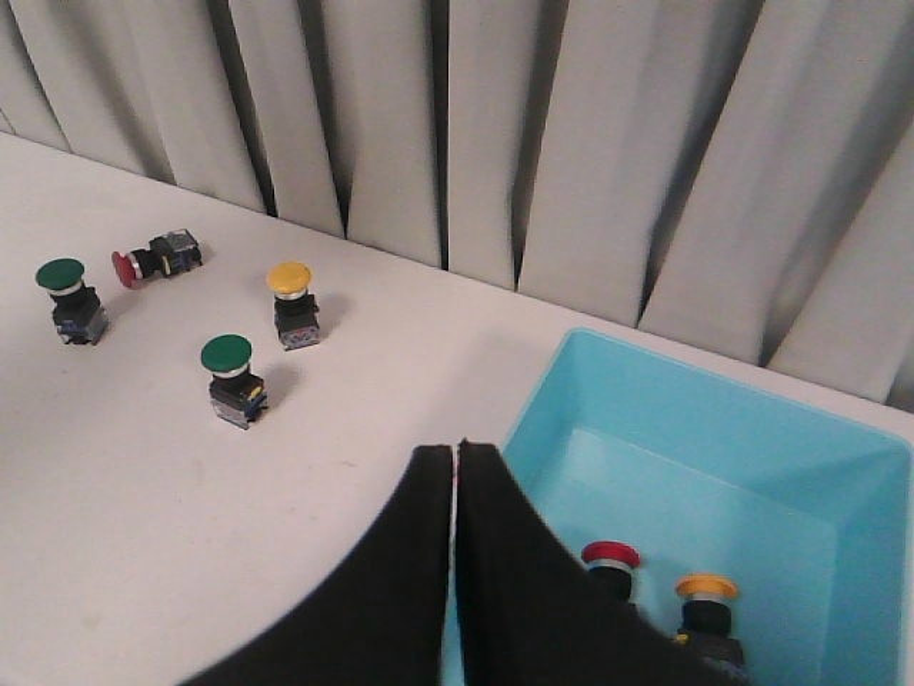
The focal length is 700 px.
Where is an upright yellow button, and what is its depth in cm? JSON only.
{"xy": [292, 277], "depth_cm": 60.9}
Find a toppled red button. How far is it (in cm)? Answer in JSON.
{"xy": [127, 269], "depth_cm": 68.7}
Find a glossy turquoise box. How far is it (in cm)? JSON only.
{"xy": [800, 442], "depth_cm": 50.5}
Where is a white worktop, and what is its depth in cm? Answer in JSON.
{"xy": [170, 470], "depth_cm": 55.6}
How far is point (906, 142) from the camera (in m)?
0.464
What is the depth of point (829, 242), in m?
0.559
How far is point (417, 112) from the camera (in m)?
0.614
